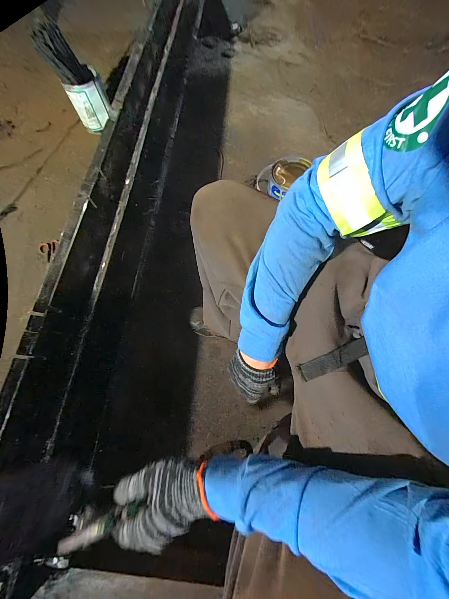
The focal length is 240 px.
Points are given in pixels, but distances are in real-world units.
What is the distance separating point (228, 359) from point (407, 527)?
23.68 inches

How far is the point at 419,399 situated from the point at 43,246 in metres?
1.17

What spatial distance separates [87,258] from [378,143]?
24.36 inches

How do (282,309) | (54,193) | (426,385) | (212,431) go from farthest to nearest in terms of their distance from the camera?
(54,193)
(212,431)
(282,309)
(426,385)

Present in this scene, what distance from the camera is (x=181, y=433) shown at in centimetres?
69.3

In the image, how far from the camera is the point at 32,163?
40.35 inches

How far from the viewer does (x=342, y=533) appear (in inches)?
8.64

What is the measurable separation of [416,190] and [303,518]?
1.113ft

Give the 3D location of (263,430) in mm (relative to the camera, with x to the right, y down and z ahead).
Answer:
(114, 385, 706)

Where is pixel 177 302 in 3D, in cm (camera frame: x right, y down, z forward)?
(-15.4, 1.1, 79.0)

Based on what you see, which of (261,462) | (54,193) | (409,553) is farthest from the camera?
(54,193)

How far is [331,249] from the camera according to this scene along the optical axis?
0.34 meters

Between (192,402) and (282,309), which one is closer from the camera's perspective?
(282,309)

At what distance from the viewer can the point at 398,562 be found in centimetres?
19.4

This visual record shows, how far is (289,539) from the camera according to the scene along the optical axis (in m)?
0.24

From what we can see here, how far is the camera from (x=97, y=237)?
620 millimetres

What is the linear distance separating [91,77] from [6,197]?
601mm

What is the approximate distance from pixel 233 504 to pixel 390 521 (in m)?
0.15

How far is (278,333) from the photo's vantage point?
1.145 feet

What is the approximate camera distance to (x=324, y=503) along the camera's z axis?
0.791ft

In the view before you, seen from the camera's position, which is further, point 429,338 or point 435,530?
point 429,338

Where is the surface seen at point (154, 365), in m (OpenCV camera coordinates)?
(-0.217, 0.204, 0.745)

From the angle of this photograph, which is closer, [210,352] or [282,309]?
[282,309]
